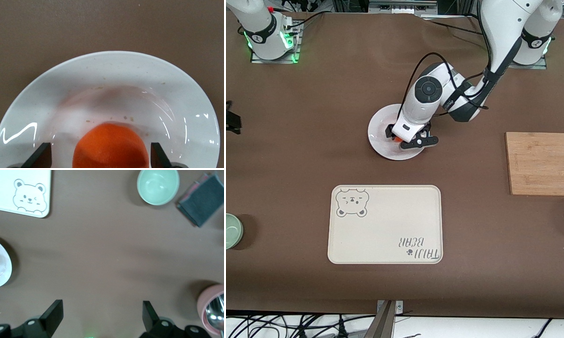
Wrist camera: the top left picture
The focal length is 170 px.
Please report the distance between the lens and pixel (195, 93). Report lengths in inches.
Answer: 6.3 inches
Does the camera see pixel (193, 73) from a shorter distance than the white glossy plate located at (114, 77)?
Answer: no
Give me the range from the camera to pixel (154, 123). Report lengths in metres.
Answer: 0.192 metres
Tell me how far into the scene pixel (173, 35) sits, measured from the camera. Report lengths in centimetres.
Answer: 17.8 centimetres
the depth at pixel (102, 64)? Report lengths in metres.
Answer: 0.147 metres
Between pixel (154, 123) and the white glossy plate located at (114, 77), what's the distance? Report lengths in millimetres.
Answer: 77 millimetres
